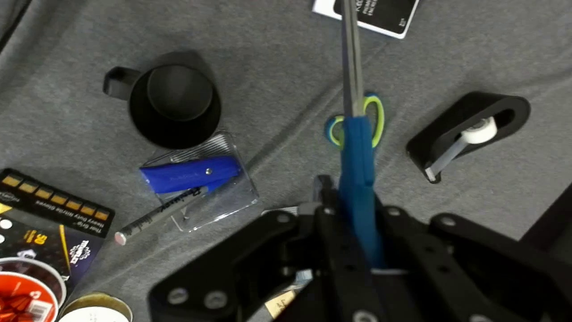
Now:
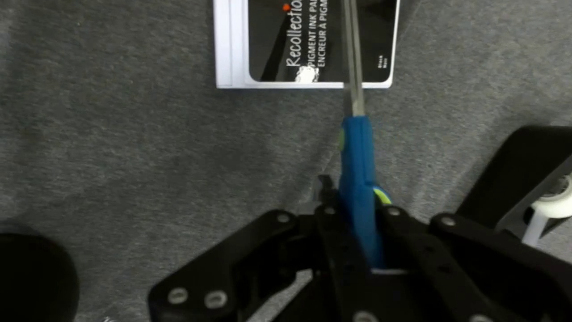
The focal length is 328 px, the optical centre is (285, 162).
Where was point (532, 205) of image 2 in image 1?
[461, 132]
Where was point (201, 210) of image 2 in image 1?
[282, 78]
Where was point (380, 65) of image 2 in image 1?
[401, 24]
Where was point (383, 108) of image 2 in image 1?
[394, 52]
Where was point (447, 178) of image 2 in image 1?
[420, 109]
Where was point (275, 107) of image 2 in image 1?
[337, 31]
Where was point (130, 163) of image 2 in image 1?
[257, 39]
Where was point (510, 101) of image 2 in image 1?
[471, 73]
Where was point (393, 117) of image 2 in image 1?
[399, 59]
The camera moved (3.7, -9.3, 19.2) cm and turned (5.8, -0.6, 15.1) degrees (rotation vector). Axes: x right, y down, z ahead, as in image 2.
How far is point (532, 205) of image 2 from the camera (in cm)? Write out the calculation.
Same point in image 1: (461, 132)
Lens distortion: small
With the camera's turn undone = (461, 132) rotated by (-5.8, 0.6, -15.1) degrees = (454, 120)
Shift in y = 120 - 205 = -85 px
Pixels from centre = 120 - 162 = -42 px
Depth = (focal length * move down - pixels from centre * move ahead) / shift = (328 * (-9.3) - (-42) * 19.2) / (-85) = (-3050.4 - (-806.4)) / (-85) = -2244 / (-85) = 26.4 cm
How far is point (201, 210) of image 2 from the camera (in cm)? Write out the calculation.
Same point in image 1: (282, 78)
Lens distortion: small
With the camera's turn undone = (282, 78) rotated by (-5.8, 0.6, -15.1) degrees = (268, 115)
Shift in y = 115 - 210 = -95 px
Pixels from centre = 115 - 162 = -47 px
Depth = (focal length * move down - pixels from centre * move ahead) / shift = (328 * (-9.3) - (-47) * 19.2) / (-95) = (-3050.4 - (-902.4)) / (-95) = -2148 / (-95) = 22.6 cm
